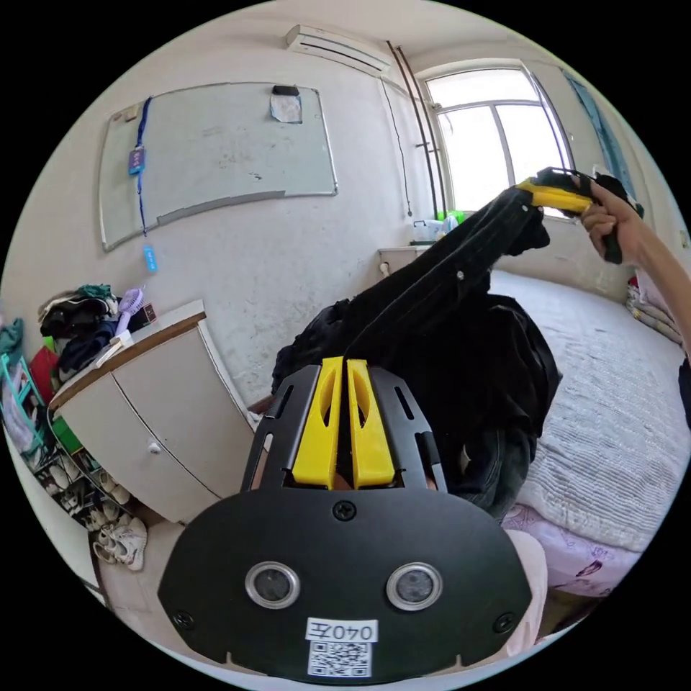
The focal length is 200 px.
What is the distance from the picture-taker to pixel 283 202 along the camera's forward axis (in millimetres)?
1134

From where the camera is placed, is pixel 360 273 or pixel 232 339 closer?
pixel 232 339

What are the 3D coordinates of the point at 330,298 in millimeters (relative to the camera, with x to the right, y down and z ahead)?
(-174, -443, 1670)

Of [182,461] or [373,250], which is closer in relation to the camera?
[182,461]

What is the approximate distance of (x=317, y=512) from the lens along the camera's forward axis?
0.045 meters

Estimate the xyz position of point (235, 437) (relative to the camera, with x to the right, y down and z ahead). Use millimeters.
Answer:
(-496, 369, 742)

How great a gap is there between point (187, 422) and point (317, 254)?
54.63 inches

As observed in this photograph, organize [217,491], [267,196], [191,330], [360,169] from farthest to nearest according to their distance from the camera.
[360,169] → [267,196] → [217,491] → [191,330]

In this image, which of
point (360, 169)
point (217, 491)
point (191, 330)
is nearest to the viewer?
point (191, 330)

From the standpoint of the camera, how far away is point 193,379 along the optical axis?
1.895ft

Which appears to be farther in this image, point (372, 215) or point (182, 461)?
point (372, 215)

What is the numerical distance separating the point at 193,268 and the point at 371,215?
5.093 ft

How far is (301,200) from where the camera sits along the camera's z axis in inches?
47.73

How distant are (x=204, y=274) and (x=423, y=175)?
2629mm

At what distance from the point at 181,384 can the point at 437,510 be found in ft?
2.625

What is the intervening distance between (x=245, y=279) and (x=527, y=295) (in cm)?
208.2

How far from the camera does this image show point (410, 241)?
210.3 centimetres

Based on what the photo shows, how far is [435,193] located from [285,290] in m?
2.225

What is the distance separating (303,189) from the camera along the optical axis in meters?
1.163

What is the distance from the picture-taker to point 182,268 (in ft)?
2.868

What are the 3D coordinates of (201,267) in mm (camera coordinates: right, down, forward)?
(-886, -497, 953)

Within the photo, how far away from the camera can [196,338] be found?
1.834 ft

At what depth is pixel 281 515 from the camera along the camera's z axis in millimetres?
43
